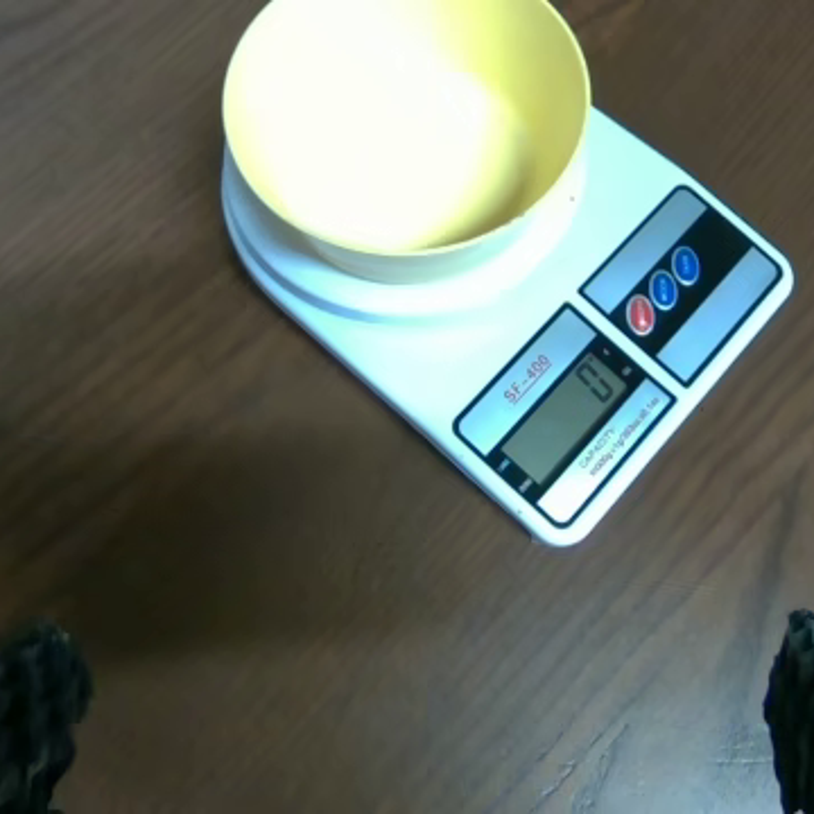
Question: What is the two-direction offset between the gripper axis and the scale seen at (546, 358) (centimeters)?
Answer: Right by 4.2 cm and down by 3.2 cm

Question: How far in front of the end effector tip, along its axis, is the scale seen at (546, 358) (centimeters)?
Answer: Around 18.3 cm

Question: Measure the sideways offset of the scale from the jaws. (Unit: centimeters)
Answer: Right by 4.2 cm

